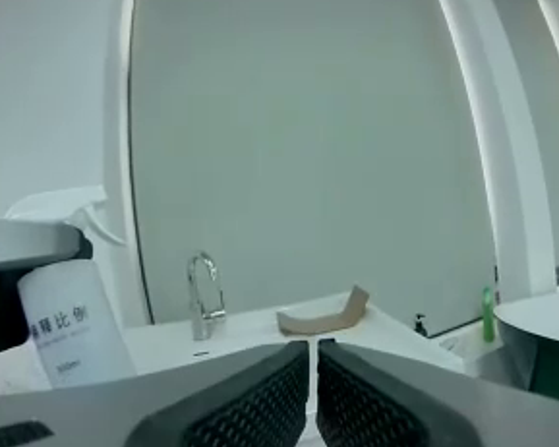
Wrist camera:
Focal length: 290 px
Operator: Along the viewing direction, how far away is the held bottle at <74, 322>? Give it in cm. Format: JSON
Robot: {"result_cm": 17.3}
Operator: Any idea how far the held bottle at <74, 322> is from the spot at <366, 132>? Give it in cm. Format: JSON
Robot: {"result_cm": 114.8}
Operator: i need the depth for the spot at <542, 221>
Give it in cm. Format: JSON
Robot: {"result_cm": 101.7}
Operator: The spot at <76, 260> and the spot at <293, 84>: how much farther off is the second one? Give it in cm. Format: JSON
Robot: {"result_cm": 89.2}
Operator: Depth estimate for the spot at <320, 72>, please. Give it in cm. Format: JSON
Robot: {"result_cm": 108.8}
